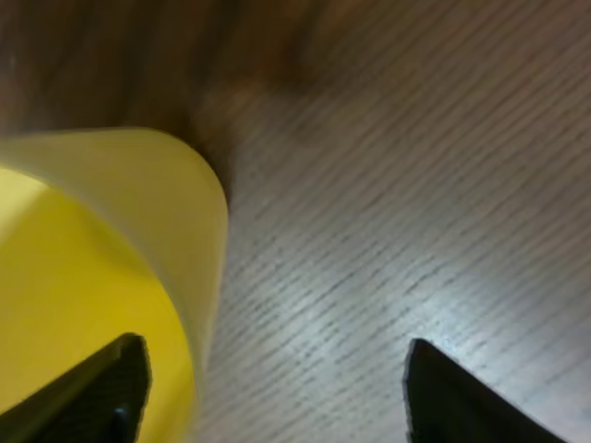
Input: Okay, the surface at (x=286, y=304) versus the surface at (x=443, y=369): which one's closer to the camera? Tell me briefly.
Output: The surface at (x=443, y=369) is the nearer one.
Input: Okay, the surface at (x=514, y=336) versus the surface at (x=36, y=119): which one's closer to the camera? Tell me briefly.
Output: The surface at (x=36, y=119) is the nearer one.
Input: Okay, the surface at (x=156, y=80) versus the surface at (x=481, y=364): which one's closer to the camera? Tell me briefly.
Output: The surface at (x=156, y=80) is the nearer one.
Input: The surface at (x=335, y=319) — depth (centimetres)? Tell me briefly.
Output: Estimated at 16.3 centimeters.
